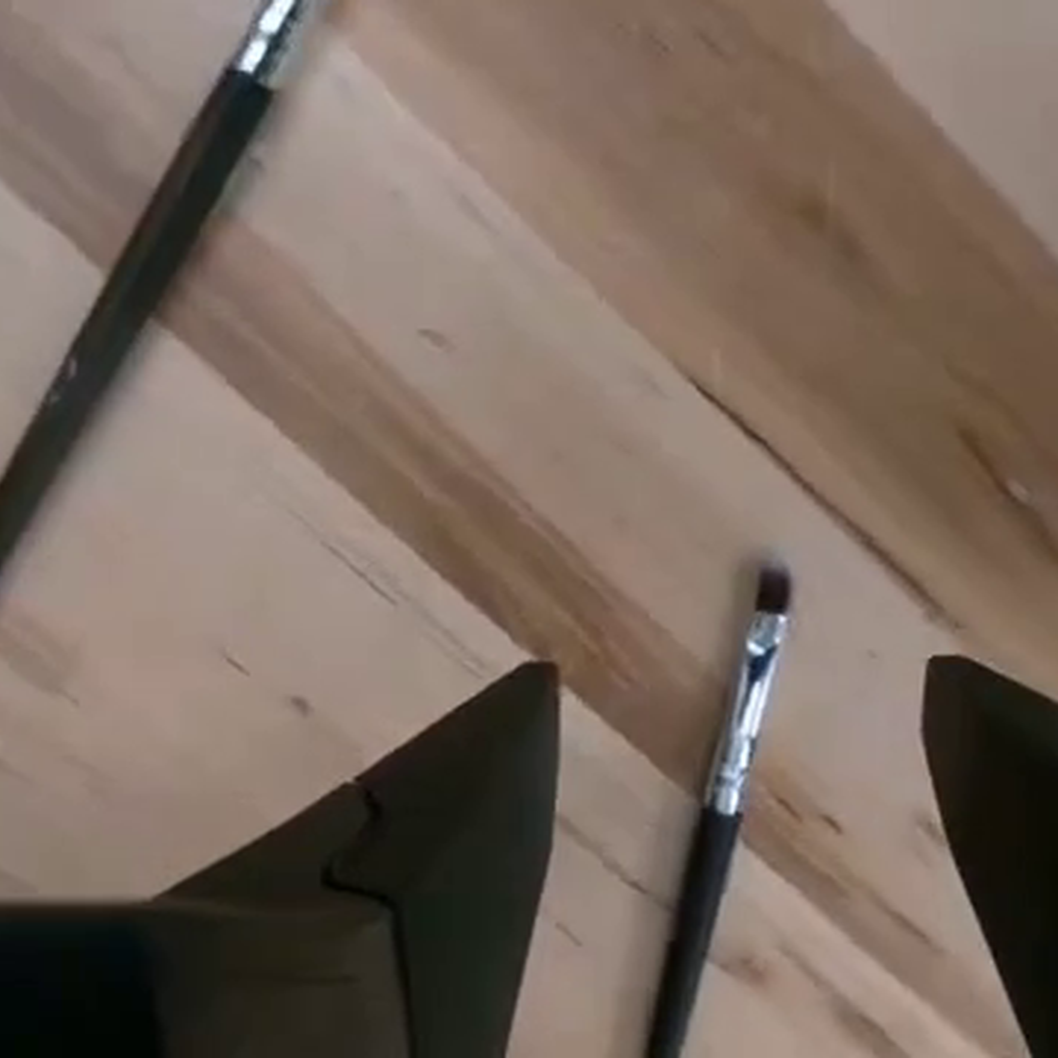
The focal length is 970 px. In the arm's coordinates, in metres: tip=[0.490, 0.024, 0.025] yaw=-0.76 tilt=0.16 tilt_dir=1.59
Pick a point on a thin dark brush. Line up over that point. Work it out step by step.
Thin dark brush: pixel (727, 771)
Going straight down, the gripper lands at: (769, 613)
Offset right in the image: about -0.006 m
Offset up in the image: about -0.025 m
Image right, in the arm's axes = (cos(yaw), sin(yaw)) = (cos(-0.76), sin(-0.76)) = (0.725, -0.689)
Image up, in the arm's axes = (-sin(yaw), cos(yaw)) = (0.689, 0.725)
Move = offset right * image right + offset up * image up = -0.006 * (0.725, -0.689) + (-0.025) * (0.689, 0.725) = (-0.022, -0.014) m
New position = tip + move = (0.490, 0.024) + (-0.022, -0.014) = (0.468, 0.010) m
Length of the move = sqrt((-0.022)^2 + (-0.014)^2) = 0.026 m
Lined up to begin with (within 0.02 m)? 0.026 >= 0.02, so no
